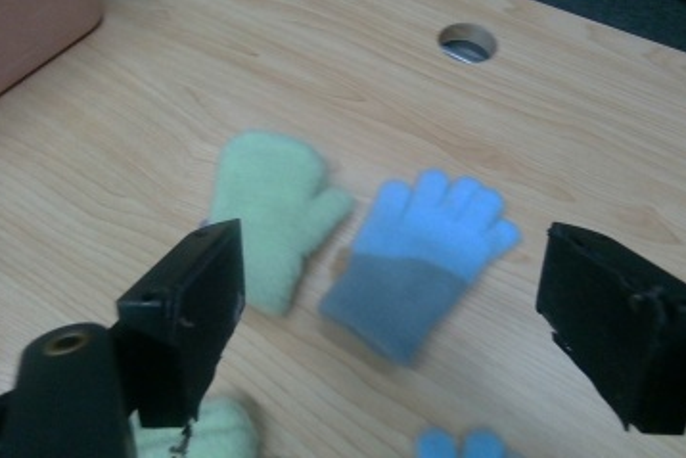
Question: In the camera image, which one lacks the other on its left side: the blue monster-face glove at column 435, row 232 or the pale green mitten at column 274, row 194?
Answer: the pale green mitten

Question: Working left-to-right across the frame, which of the pale green mitten and the blue monster-face glove gets handled last, the pale green mitten or the blue monster-face glove?
Answer: the blue monster-face glove

